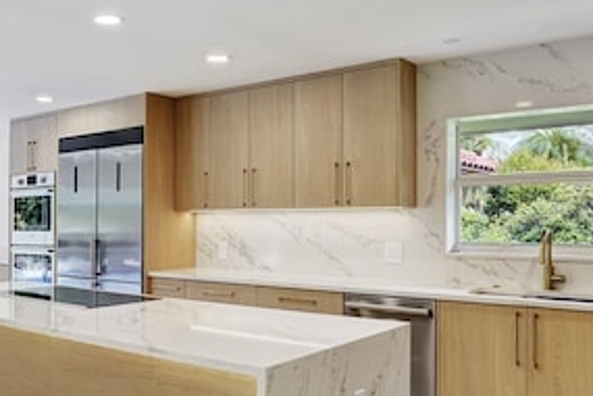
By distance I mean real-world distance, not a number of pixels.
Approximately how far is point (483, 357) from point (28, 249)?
4253 mm

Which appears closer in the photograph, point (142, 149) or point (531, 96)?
point (531, 96)

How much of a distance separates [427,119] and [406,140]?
0.24m

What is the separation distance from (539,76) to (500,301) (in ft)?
4.63

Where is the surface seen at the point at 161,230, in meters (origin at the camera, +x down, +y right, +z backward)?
(0.27, -1.14, -5.15)

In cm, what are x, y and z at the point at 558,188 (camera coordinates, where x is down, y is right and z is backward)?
(-5, 155, -416)

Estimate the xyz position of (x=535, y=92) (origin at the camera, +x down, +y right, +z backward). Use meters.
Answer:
(-0.62, 1.40, -4.13)

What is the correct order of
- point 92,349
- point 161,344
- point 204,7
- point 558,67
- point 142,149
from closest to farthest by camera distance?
1. point 161,344
2. point 92,349
3. point 204,7
4. point 558,67
5. point 142,149

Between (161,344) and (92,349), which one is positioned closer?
(161,344)

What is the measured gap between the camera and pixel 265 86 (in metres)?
4.85

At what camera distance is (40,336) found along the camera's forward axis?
2.79 metres

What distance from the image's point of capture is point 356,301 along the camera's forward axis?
13.3ft

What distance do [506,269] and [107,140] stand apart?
3262 millimetres

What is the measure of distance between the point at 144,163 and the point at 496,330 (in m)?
2.87

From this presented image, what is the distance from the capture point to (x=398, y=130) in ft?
14.0

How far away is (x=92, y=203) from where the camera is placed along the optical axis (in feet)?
17.6

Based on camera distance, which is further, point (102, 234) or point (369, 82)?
point (102, 234)

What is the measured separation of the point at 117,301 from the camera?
3.08m

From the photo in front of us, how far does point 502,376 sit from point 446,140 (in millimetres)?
1560

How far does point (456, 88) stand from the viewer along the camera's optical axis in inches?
173

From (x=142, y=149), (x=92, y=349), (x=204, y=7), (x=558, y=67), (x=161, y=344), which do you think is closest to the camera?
(x=161, y=344)

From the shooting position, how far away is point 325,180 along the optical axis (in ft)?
14.9

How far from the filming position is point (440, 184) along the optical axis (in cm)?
443
